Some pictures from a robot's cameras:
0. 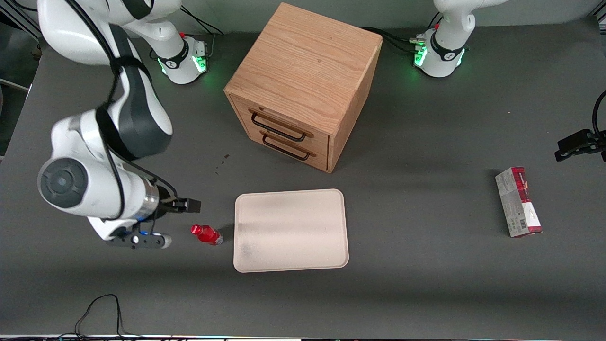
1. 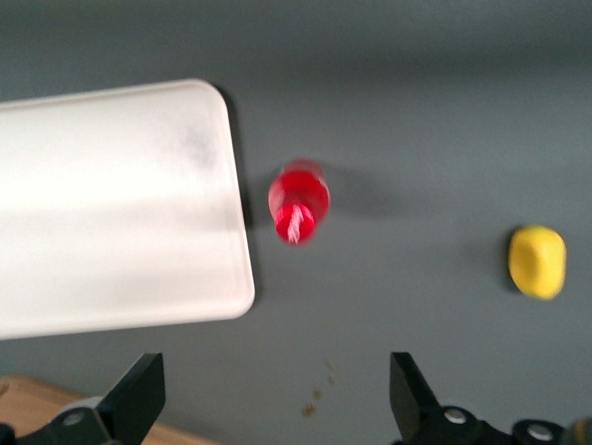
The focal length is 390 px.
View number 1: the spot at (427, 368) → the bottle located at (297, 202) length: 34.4 cm.
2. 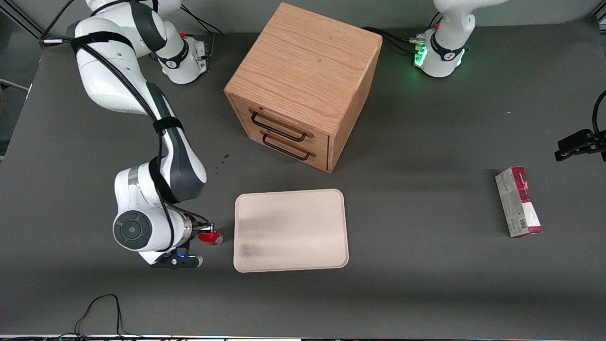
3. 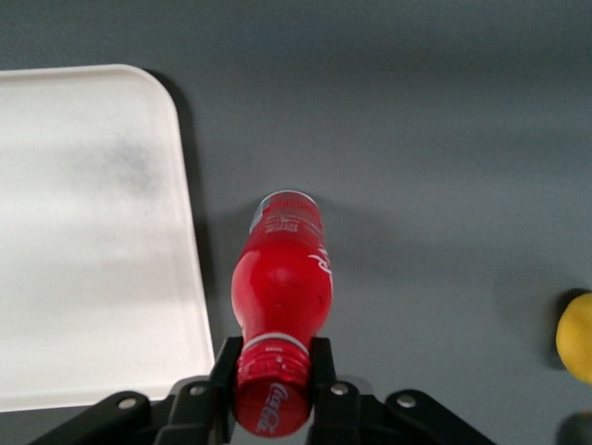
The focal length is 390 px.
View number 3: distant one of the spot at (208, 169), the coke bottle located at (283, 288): The spot at (208, 169).
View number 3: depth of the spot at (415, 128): 27.6 cm.
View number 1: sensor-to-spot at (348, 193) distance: 42.7 cm.
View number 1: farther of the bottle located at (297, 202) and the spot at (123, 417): The bottle located at (297, 202).
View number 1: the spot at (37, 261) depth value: 45.1 cm.
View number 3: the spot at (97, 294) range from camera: 30.3 cm.
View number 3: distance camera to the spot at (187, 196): 28.0 cm.
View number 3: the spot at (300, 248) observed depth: 18.2 cm.
